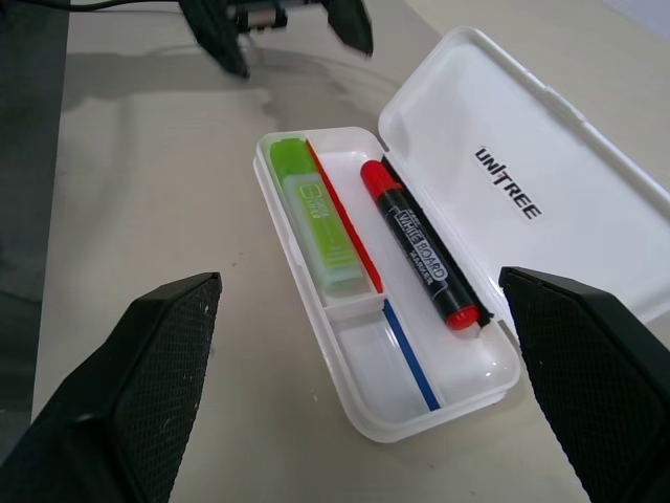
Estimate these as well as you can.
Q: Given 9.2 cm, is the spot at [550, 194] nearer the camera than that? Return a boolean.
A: false
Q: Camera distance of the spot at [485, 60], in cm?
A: roughly 23.5 cm
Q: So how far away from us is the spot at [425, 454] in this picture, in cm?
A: roughly 17.7 cm
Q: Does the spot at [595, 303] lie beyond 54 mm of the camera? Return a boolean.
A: true
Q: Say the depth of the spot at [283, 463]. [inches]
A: roughly 6.6 in
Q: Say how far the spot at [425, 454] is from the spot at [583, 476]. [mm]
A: roughly 119 mm
